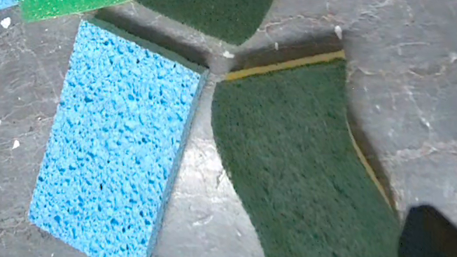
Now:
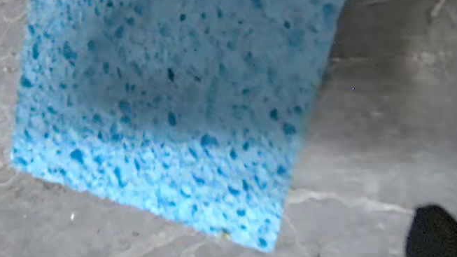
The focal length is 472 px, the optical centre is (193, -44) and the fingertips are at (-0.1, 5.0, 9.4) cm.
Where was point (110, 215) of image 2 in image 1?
out of view
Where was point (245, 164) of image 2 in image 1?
[128, 236]
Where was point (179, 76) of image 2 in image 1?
[104, 189]
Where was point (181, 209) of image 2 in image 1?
[99, 254]
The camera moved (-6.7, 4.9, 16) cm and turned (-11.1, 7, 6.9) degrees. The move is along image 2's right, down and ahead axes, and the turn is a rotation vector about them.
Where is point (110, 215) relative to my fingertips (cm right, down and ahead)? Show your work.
Match in image 1: out of view, so can't triangulate
Estimated depth ≈ 14.8 cm
Right of the camera ≈ -2.6 cm
Down from the camera ≈ 7.6 cm
From the fingertips = (right, down, depth) − fingertips = (-2.6, 7.6, 14.8) − (-0.1, 5.0, 9.4) = (-2.5, 2.6, 5.4) cm
Is that point where the fingertips would close? no
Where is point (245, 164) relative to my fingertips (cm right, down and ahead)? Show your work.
Match in image 1: (128, 236)
Lens distortion: small
Without the rotation = (128, 236) rotated by (11.1, -7, -6.9) degrees = (103, 136)
Shift in x = 103 − 245 = -142 px
Pixels from centre = 103 − 193 = -90 px
Depth = (focal length × move right − pixels from centre × move ahead) / shift = (472 × (-6.7) − (-90) × 16) / (-142) = (-3162.4 − (-1440)) / (-142) = -1722.4 / (-142) = 12.1 cm
Right of the camera ≈ 1.4 cm
Down from the camera ≈ 5.0 cm
From the fingertips = (right, down, depth) − fingertips = (1.4, 5.0, 12.1) − (-0.1, 5.0, 9.4) = (1.5, 0.0, 2.7) cm
Is that point where the fingertips would close? no
